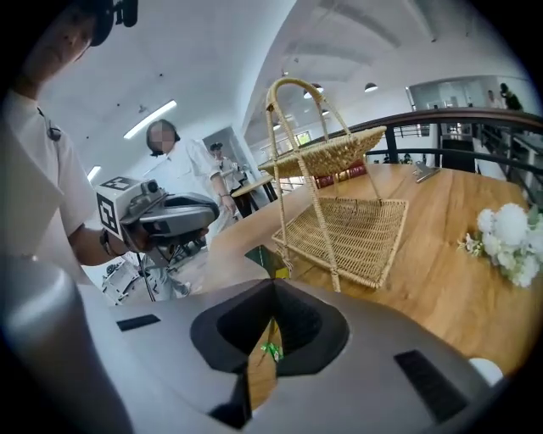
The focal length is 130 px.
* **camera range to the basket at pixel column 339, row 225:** 306 mm
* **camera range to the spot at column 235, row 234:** 586 mm
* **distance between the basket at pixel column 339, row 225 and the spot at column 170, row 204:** 363 mm
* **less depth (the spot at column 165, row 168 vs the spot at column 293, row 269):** the spot at column 293, row 269
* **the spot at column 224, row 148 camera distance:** 3252 mm
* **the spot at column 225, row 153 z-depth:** 3332 mm
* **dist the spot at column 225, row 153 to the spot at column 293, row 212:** 3620 mm
